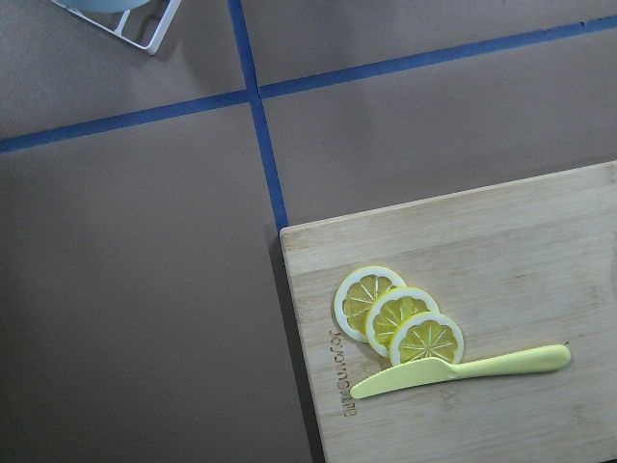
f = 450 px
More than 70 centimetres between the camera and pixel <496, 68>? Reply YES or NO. NO
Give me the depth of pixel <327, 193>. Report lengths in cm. 35.4
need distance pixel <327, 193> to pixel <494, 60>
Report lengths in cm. 16.8
